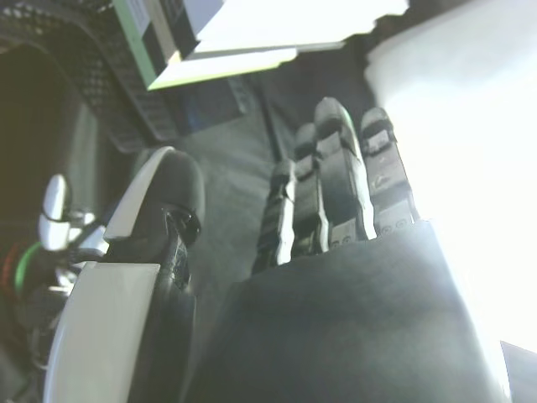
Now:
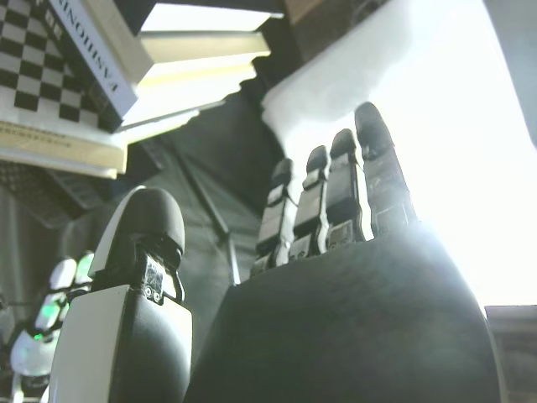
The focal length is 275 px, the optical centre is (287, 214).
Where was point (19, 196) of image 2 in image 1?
[100, 112]
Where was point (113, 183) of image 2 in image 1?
[193, 118]
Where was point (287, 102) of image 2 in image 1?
[404, 59]
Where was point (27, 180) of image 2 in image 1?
[109, 97]
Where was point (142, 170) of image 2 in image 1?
[224, 111]
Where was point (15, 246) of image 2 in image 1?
[93, 160]
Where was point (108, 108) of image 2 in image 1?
[185, 18]
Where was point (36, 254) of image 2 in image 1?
[110, 173]
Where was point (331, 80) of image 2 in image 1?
[475, 39]
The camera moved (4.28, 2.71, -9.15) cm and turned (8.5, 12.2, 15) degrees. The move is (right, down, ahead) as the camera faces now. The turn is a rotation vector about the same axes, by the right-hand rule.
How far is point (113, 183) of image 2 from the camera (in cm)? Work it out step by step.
Same point in image 1: (193, 118)
Lens distortion: small
With the camera's turn undone = (193, 118) rotated by (-8.5, -12.2, -15) degrees = (108, 191)
Disparity in y = 191 - 183 = 8 px, too small to triangulate
Estimated depth ~ 64.5 cm
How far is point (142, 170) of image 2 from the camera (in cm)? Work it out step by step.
Same point in image 1: (224, 111)
Lens distortion: small
With the camera's turn undone = (224, 111) rotated by (-8.5, -12.2, -15) degrees = (142, 177)
Disparity in y = 177 - 170 = 7 px, too small to triangulate
Estimated depth ~ 64.4 cm
